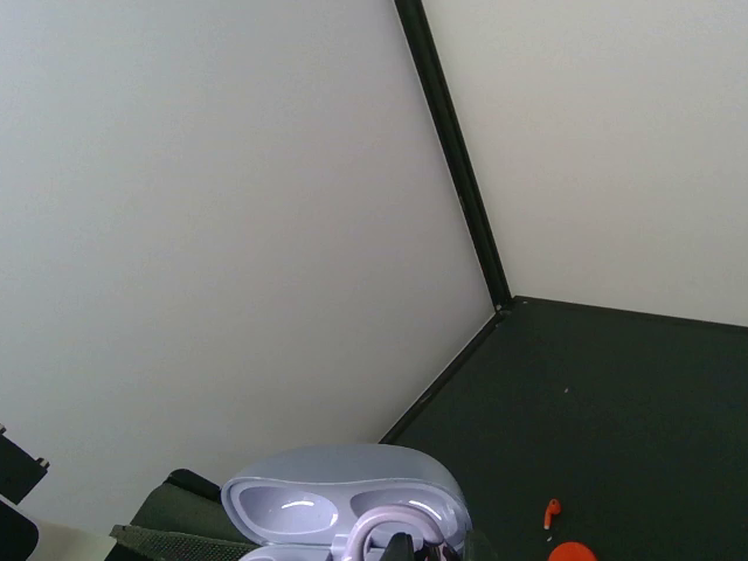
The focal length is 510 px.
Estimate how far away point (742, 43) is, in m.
0.55
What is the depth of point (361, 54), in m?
0.74
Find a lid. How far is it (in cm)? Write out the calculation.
Position in the image: (296, 499)
Opposite edges: (221, 495), (462, 497)
Size in pixels = √((462 - 221)² + (497 - 495)²) = 241 px
Actual size ≈ 5.9 cm
Distance from the camera = focal length × actual size / size in pixels = 510 × 5.9 / 241 = 12.5 cm
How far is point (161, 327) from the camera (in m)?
0.57
